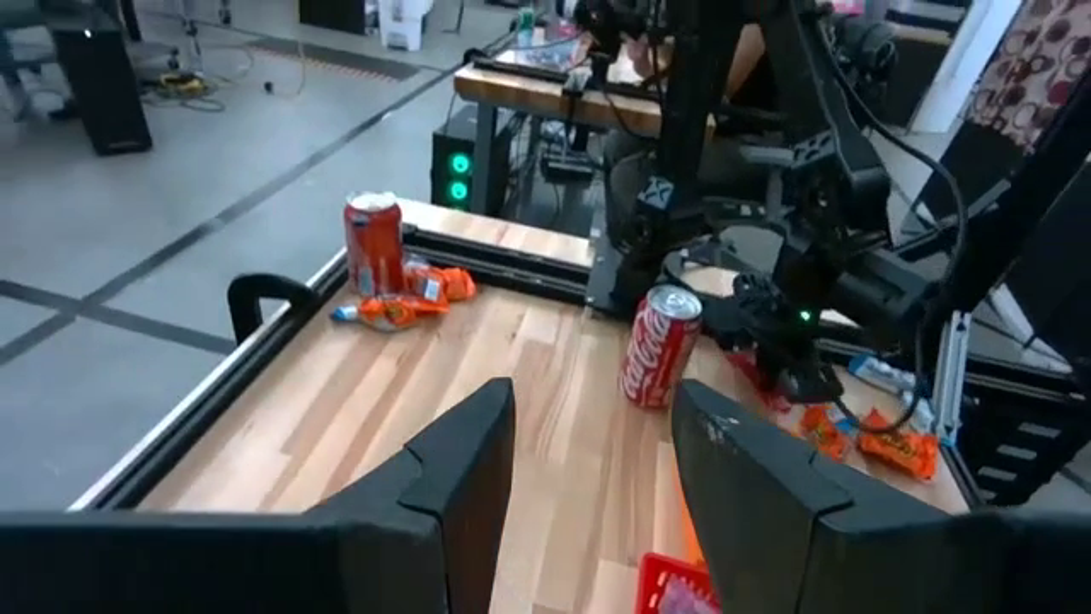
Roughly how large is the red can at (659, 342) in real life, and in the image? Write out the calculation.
True span ≈ 13.1 cm
Edges: (636, 403), (681, 289)
Span in pixels = √((681 − 636)² + (403 − 289)²) = 123 px
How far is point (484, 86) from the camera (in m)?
1.633
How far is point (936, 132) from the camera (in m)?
4.091
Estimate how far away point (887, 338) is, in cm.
46.9
